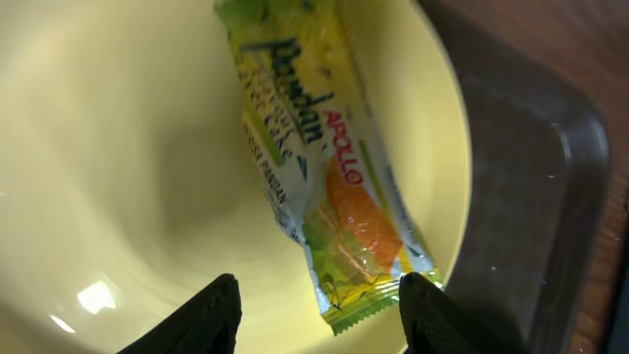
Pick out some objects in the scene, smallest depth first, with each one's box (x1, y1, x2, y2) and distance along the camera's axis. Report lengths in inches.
1. yellow snack cake packet: [216, 0, 440, 334]; 4.3 in
2. cream plate: [0, 0, 471, 353]; 4.4 in
3. dark gray tray: [419, 0, 609, 354]; 7.3 in

